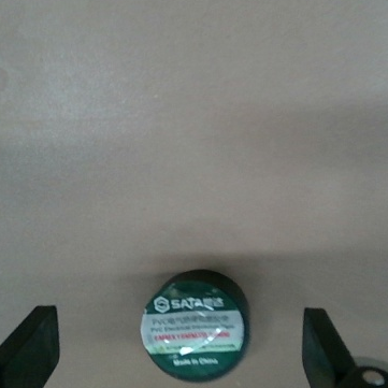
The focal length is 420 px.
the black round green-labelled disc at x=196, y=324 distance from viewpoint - 19.8 cm
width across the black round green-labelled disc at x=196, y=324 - 5.2 cm
